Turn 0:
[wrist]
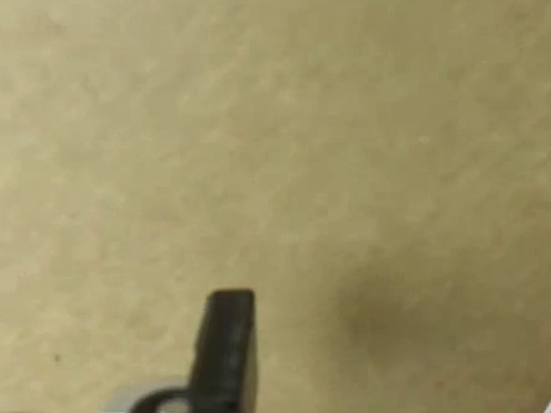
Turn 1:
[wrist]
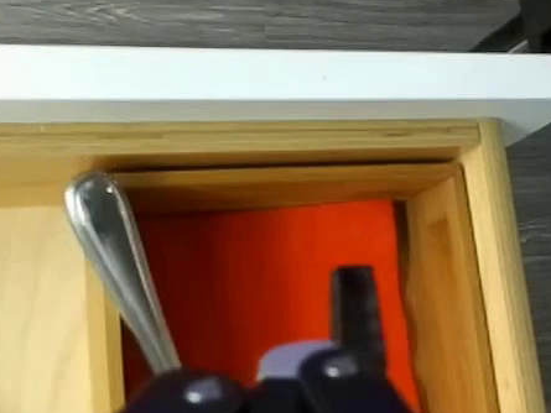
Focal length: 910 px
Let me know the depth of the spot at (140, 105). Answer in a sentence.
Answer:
The camera is separated from the spot at (140, 105) by 0.312 metres.
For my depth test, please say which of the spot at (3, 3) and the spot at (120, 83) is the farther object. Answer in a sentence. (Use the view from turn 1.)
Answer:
Measured from the camera, the farther of the spot at (3, 3) and the spot at (120, 83) is the spot at (3, 3).
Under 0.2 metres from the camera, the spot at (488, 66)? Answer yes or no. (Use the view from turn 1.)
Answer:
No.
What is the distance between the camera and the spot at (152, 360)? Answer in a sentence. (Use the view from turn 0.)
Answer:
The range from the camera to the spot at (152, 360) is 0.181 metres.
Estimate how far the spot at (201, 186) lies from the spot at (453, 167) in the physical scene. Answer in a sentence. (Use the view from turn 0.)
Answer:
Taking depth into account, the spot at (453, 167) and the spot at (201, 186) are 0.045 metres apart.
